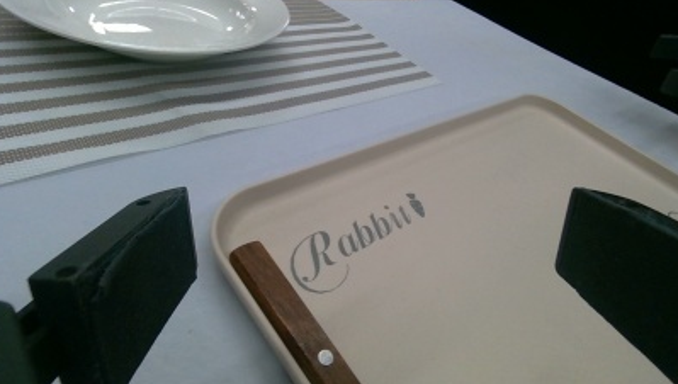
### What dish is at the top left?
It is a shiny white plate or shallow bowl.

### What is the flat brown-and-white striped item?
It is a placemat.

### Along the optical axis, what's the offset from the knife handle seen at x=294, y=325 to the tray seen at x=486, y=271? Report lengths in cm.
6.2 centimeters

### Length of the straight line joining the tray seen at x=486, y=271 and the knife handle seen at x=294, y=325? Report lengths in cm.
11.8 centimeters

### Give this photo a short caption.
Gripper over a beige "Rabbit" tray

